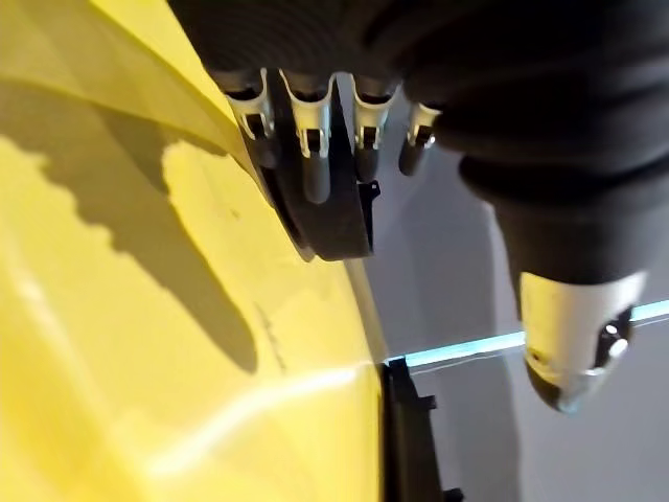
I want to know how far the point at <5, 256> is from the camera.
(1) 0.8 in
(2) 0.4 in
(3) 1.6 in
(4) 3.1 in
(4) 3.1 in
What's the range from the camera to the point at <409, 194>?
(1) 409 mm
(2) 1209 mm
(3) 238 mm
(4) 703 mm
(4) 703 mm
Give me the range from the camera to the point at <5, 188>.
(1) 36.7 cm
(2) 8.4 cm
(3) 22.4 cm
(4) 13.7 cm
(2) 8.4 cm
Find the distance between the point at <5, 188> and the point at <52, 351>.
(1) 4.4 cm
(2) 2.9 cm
(1) 4.4 cm
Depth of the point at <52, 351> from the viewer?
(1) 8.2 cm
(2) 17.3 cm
(1) 8.2 cm
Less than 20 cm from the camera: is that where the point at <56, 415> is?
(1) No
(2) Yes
(2) Yes
